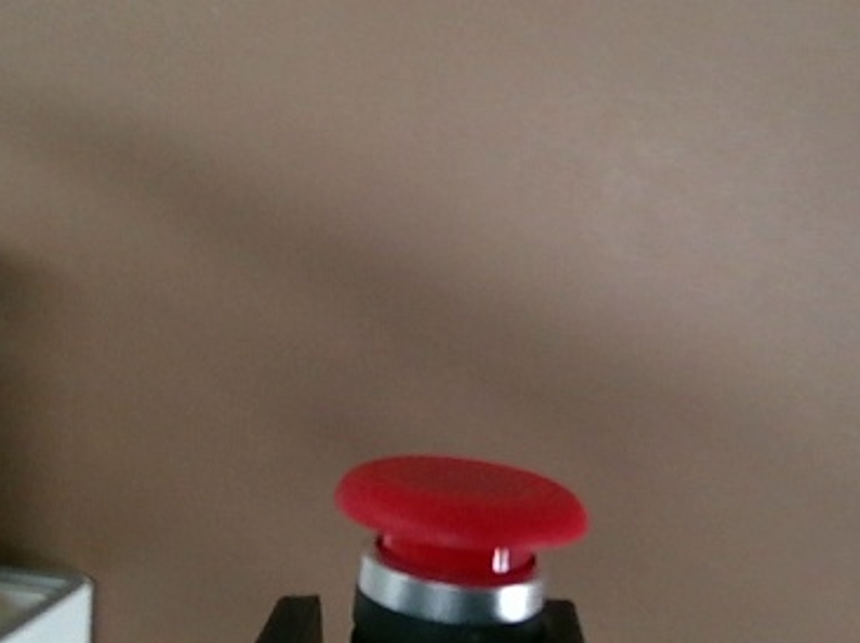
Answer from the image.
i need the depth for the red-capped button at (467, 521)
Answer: About 140 millimetres
